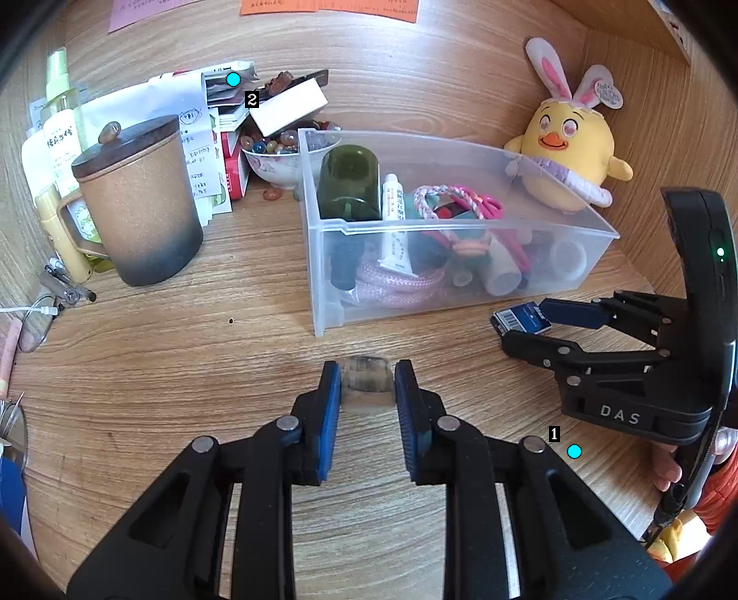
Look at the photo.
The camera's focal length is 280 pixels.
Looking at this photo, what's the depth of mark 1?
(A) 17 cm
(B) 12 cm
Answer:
(B) 12 cm
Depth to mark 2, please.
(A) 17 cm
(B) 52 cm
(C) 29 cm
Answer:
(A) 17 cm
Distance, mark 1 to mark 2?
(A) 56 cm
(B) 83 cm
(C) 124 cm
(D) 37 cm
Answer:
(D) 37 cm
